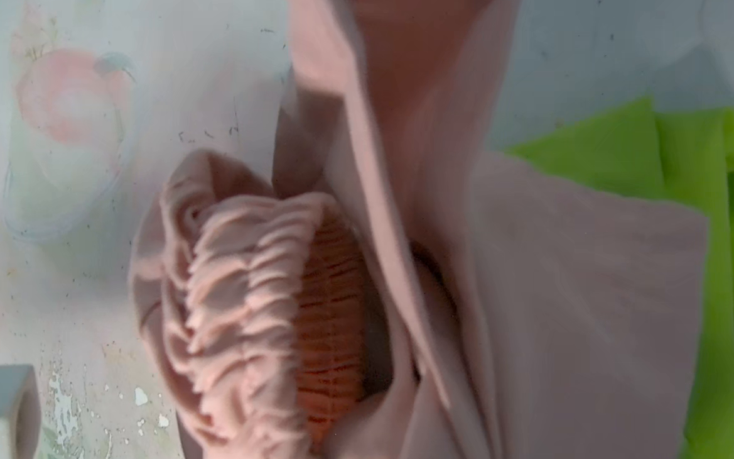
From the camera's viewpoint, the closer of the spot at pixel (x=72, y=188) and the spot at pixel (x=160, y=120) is the spot at pixel (x=160, y=120).
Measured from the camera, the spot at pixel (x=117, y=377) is 44.0 cm away.
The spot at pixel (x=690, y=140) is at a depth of 17.9 cm.
